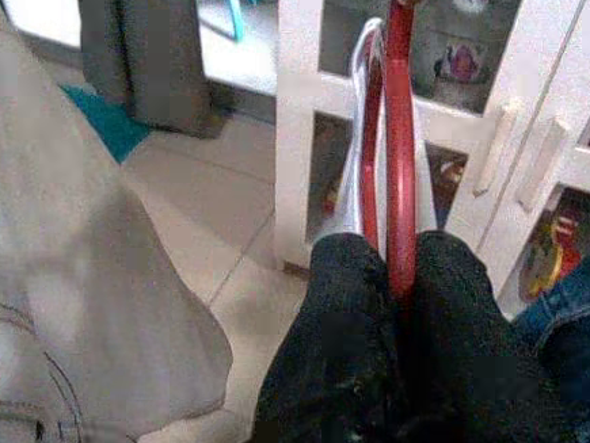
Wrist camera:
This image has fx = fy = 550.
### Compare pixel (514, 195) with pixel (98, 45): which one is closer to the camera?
Pixel (514, 195)

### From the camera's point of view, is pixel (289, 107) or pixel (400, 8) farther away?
Pixel (289, 107)

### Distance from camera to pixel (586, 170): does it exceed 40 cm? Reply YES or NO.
YES

